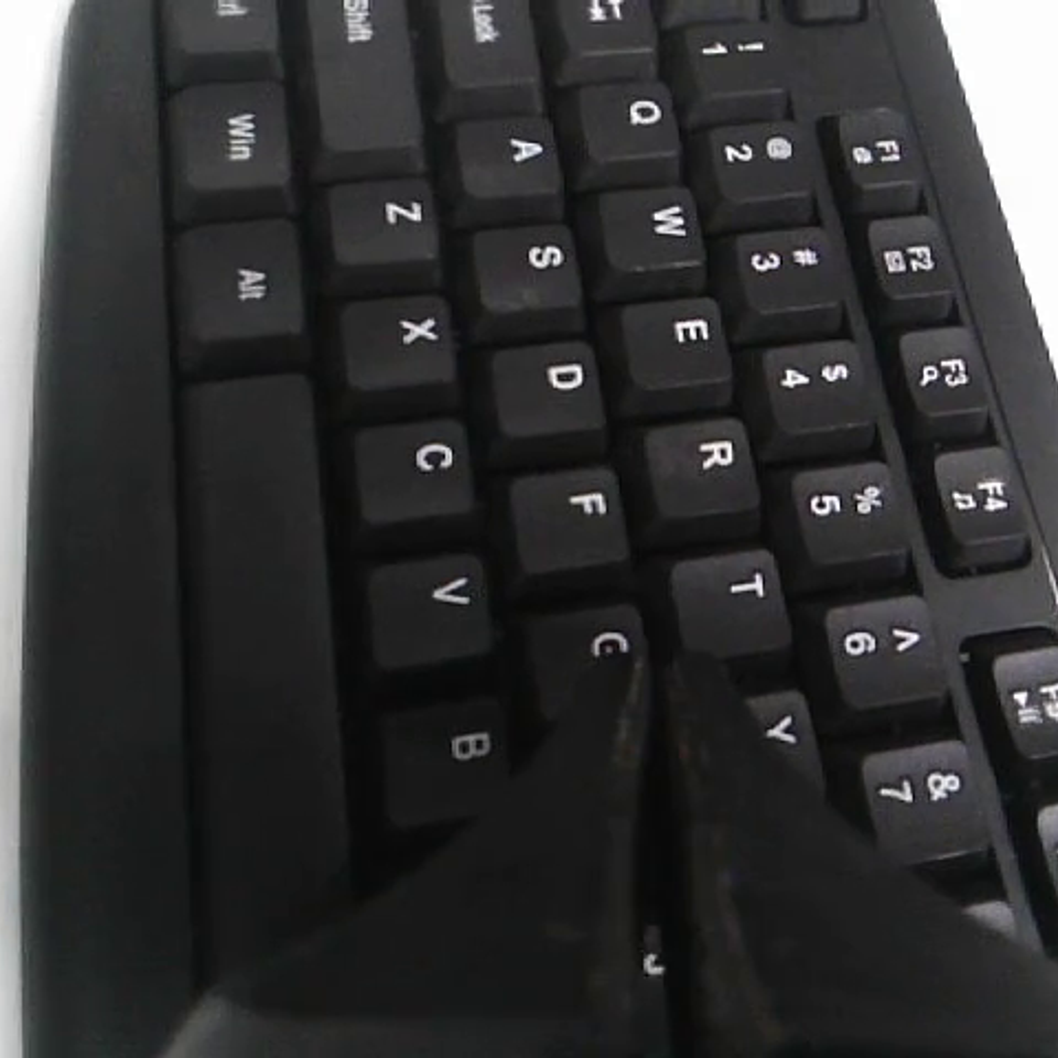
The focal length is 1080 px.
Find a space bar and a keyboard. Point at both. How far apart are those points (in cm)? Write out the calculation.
Space bar: at (263, 706), depth ≈ 13.1 cm
Keyboard: at (503, 342), depth ≈ 15.2 cm
Difference in the image plane ≈ 5.3 cm
Depth difference = 15.2 − 13.1 = 2.1 cm
Distance = √(difference in the image plane² + depth difference²) = √(5.3² + 2.1²) = 5.7 cm
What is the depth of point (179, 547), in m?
0.14
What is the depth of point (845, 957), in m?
0.06
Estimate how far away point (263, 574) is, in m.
0.14
